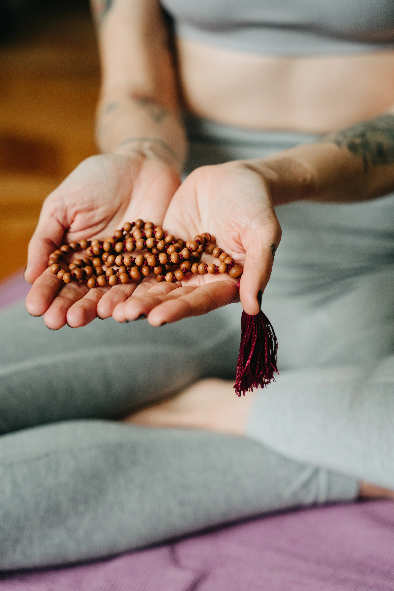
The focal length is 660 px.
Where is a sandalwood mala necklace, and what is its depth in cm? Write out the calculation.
Pixel: (170, 270)
Endpoints: (83, 239), (276, 347)
Size in pixels = sqrt((276 - 83)^2 + (347 - 239)^2) = 221 px
Physical size ≈ 18.0 cm
Distance from the camera = focal length * physical size / size in pixels = 660 * 18.0 / 221 = 53.8 cm
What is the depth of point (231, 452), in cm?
60.7
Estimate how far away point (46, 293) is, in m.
0.50
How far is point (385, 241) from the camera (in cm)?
71.4
